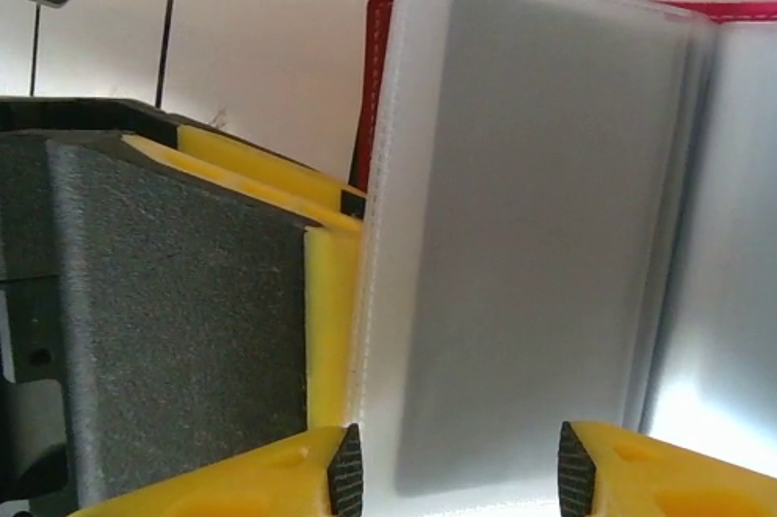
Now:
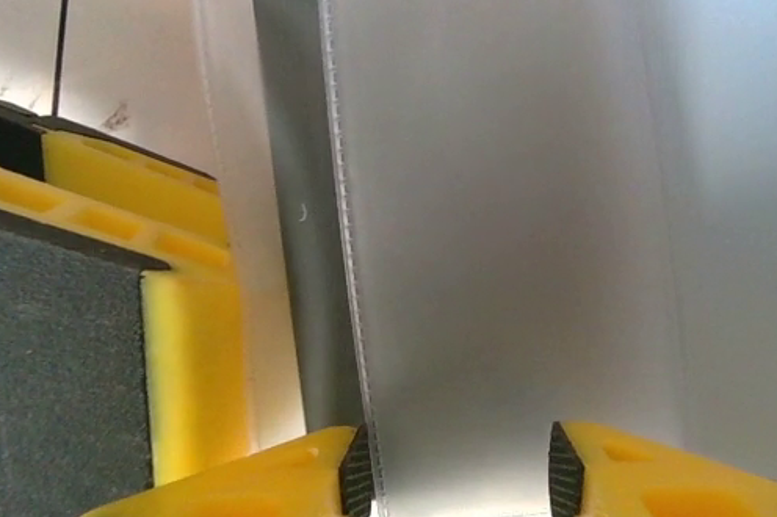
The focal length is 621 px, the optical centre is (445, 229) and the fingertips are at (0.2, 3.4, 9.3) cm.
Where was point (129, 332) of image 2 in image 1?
[293, 279]
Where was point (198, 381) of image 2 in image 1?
[343, 323]
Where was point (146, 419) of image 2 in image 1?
[303, 354]
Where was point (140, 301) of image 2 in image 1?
[302, 252]
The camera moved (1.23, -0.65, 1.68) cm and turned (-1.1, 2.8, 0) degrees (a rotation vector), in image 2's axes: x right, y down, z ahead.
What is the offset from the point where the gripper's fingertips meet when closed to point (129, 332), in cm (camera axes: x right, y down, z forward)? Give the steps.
In image 1: (293, 279)
Lens distortion: small
Corrected for the turn = (293, 279) rotated by (1.1, -2.8, 0) degrees = (261, 268)
Parallax in x = 261 − 129 = 132 px
Pixels from centre = 261 − 445 = -184 px
Depth = (focal length × move right − pixels from centre × move ahead) / parallax = (621 × 1.23 − (-184) × 1.68) / 132 = (763.83 − (-309.12)) / 132 = 1072.95 / 132 = 8.1 cm
Right of the camera = (x − centre x) × depth / focal length = (129 − 445) × 8.1 / 621 = -4.1 cm
Down from the camera = (y − centre y) × depth / focal length = (332 − 229) × 8.1 / 621 = 1.3 cm
Offset = (right, down, depth) − fingertips = (-4.1, 1.3, 8.1) − (0.2, 3.4, 9.3) = (-4.3, -2.1, -1.2) cm
Between the fingers? no
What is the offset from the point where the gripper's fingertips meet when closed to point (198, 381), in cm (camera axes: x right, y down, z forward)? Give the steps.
In image 1: (343, 323)
Lens distortion: small
Corrected for the turn = (343, 323) rotated by (1.1, -2.8, 0) degrees = (312, 312)
Parallax in x = 312 − 198 = 114 px
Pixels from centre = 312 − 445 = -133 px
Depth = (focal length × move right − pixels from centre × move ahead) / parallax = (621 × 1.23 − (-133) × 1.68) / 114 = (763.83 − (-223.44)) / 114 = 987.27 / 114 = 8.7 cm
Right of the camera = (x − centre x) × depth / focal length = (198 − 445) × 8.7 / 621 = -3.5 cm
Down from the camera = (y − centre y) × depth / focal length = (381 − 229) × 8.7 / 621 = 2.1 cm
Offset = (right, down, depth) − fingertips = (-3.5, 2.1, 8.7) − (0.2, 3.4, 9.3) = (-3.7, -1.3, -0.6) cm
Between the fingers? maybe
